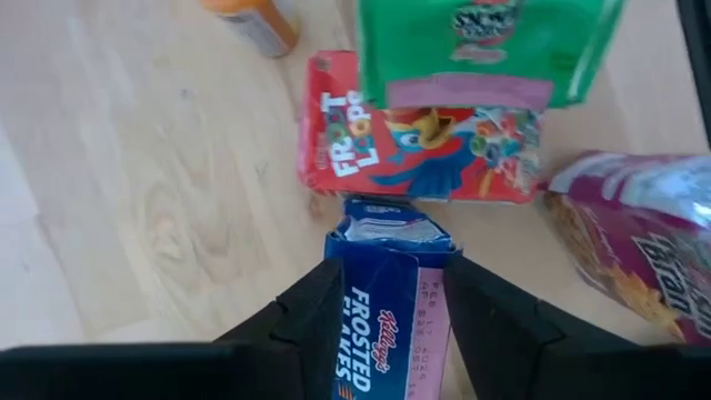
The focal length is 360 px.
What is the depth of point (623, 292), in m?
0.177
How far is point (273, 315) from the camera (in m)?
0.068
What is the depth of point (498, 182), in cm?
17.7
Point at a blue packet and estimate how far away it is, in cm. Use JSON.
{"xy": [393, 248], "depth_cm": 10.6}
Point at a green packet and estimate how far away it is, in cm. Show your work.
Position in the image: (509, 53)
Endpoints: (360, 55), (602, 55)
Span in pixels = 602 − 360 = 242 px
Physical span ≈ 7.3 cm
Depth = focal length × physical span / span in pixels = 360 × 7.3 / 242 = 10.9 cm
